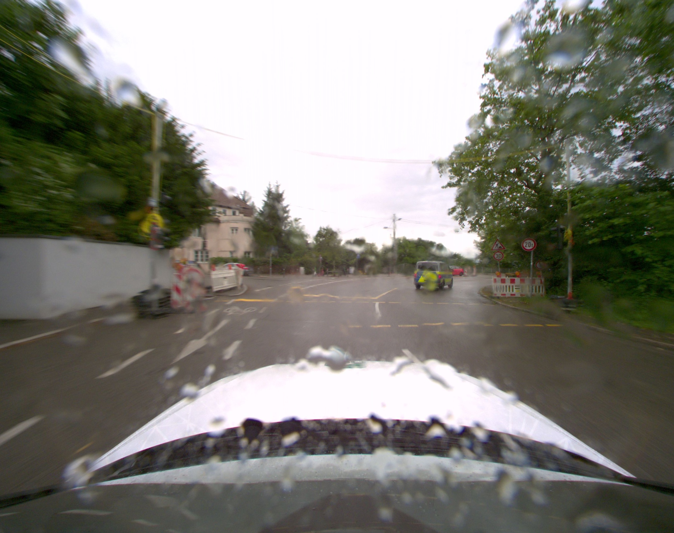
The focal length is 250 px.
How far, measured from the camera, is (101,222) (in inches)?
319

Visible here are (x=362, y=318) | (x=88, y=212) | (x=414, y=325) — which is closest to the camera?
(x=414, y=325)

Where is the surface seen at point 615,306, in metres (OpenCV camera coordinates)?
(8.43, 1.27, 7.76)

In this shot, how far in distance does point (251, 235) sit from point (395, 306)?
2928 centimetres

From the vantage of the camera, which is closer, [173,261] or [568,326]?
[568,326]

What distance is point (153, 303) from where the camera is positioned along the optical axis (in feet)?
24.6

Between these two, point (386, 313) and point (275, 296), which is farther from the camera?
point (275, 296)

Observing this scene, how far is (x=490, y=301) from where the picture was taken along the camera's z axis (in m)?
12.4

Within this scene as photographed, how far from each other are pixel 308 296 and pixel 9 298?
8.91 m

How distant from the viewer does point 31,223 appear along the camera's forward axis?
21.3 ft

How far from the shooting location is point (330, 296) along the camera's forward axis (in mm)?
12257

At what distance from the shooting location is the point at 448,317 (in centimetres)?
774

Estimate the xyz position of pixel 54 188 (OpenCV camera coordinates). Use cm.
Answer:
(-760, -199, 667)

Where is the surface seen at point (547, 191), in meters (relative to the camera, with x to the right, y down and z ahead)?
(9.60, -3.38, 11.75)

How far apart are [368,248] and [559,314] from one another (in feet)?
107

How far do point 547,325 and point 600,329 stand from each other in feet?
3.37

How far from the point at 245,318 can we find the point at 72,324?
3.80m

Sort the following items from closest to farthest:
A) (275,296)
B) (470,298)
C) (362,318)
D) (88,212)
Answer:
(362,318) < (88,212) < (275,296) < (470,298)

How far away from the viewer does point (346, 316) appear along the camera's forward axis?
25.0ft

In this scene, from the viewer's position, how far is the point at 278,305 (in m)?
9.32

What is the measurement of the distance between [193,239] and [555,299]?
15852 millimetres

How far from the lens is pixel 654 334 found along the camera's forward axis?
5533 millimetres

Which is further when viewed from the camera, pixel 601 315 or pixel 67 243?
pixel 601 315
